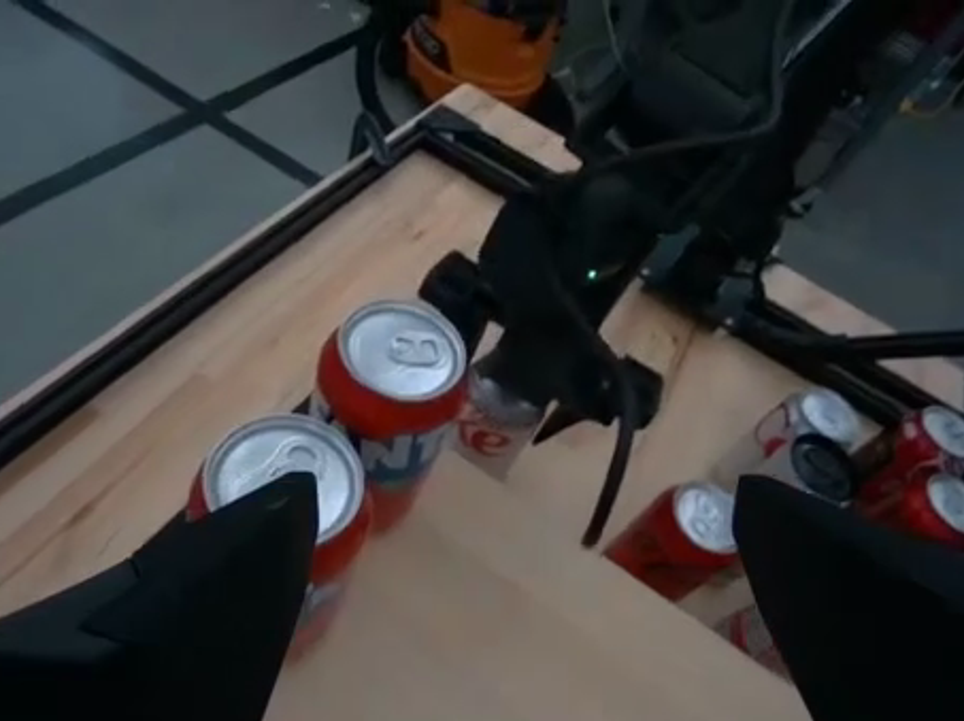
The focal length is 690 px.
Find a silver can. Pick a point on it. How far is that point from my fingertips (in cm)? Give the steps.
Where the fingertips would meet: at (534, 509), depth ≈ 11.0 cm
Silver can: at (813, 411), depth ≈ 54.7 cm
Ahead = object depth - fingertip depth = 54.7 - 11.0 = 43.7 cm
Right of the fingertips ≈ 26.4 cm
Down from the fingertips ≈ -0.1 cm
Distance = √(ahead² + right² + down²) = √(43.7² + 26.4² + (-0.1)²) = 51.1 cm
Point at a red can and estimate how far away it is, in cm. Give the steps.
Position in the image: (392, 358)
Edge pixels: (318, 374), (443, 439)
Apparent span = √((443 - 318)² + (439 - 374)²) = 141 px
Actual span ≈ 5.9 cm
Distance = focal length × actual span / apparent span = 690 × 5.9 / 141 = 28.9 cm
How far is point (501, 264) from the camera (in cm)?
37.9
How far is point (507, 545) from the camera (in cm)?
38.4
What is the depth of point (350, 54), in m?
2.45
